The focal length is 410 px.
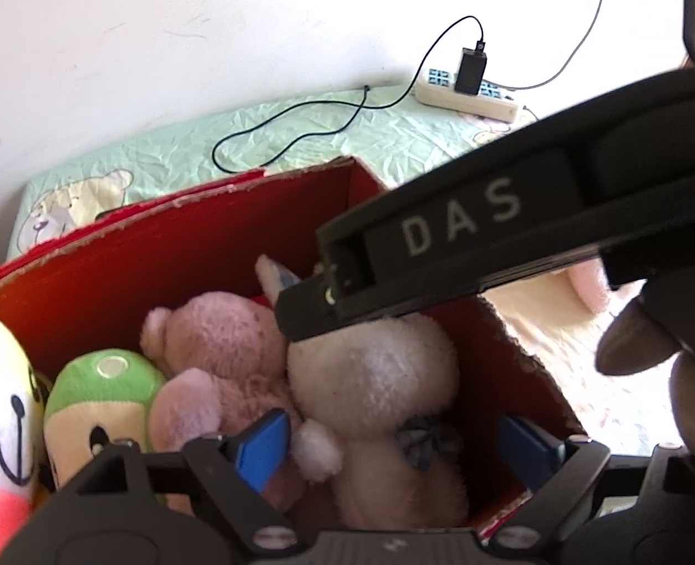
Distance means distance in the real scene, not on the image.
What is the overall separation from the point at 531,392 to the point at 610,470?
0.070m

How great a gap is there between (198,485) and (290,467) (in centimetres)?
7.5

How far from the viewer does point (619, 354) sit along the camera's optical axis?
0.088m

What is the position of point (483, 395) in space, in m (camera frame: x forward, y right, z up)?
(0.168, 0.059, -0.049)

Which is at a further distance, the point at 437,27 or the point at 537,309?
the point at 437,27

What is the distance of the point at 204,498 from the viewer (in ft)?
0.243

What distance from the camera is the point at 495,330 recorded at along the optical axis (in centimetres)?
15.6

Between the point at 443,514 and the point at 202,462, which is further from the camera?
the point at 443,514

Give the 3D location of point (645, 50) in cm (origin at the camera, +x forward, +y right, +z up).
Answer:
(80.6, 80.8, 69.2)

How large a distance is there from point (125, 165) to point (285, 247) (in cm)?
33.2

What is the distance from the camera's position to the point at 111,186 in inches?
16.20

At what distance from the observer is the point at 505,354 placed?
0.503 ft

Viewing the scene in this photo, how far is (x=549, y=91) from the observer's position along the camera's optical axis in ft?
2.625

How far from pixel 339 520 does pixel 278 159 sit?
0.392m

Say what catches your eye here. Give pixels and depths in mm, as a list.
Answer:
- green mushroom plush (100,386): 145 mm
- cream rabbit plush (380,375): 150 mm
- pink plush (214,347): 165 mm
- red cardboard box (175,258): 211 mm

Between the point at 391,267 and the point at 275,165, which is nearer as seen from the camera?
the point at 391,267

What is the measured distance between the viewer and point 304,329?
4.89 inches

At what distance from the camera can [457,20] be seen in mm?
575
